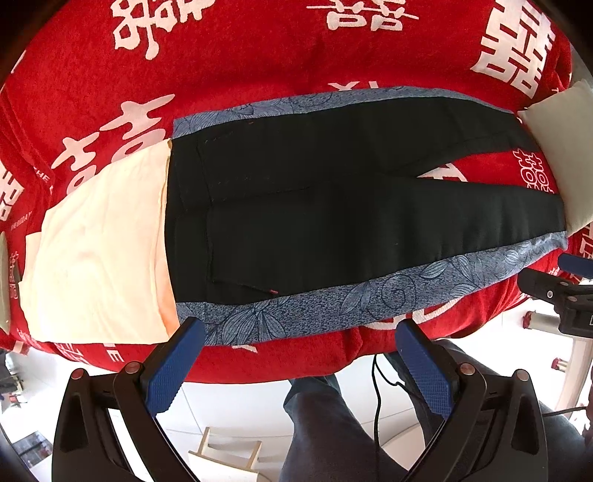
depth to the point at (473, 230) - 9.6 in.
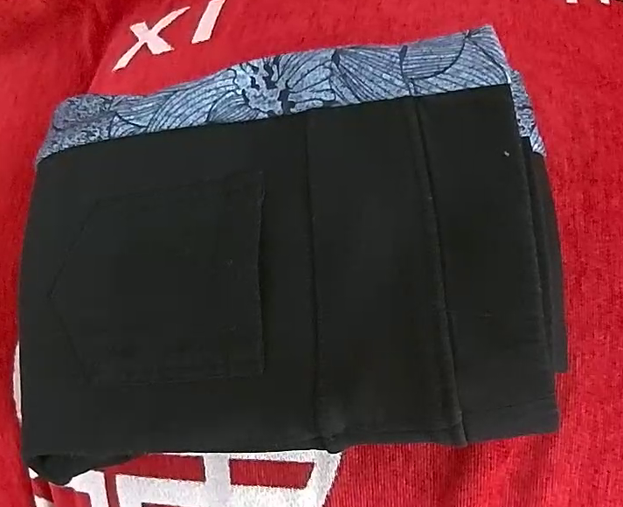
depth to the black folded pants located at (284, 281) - 8.8 in.
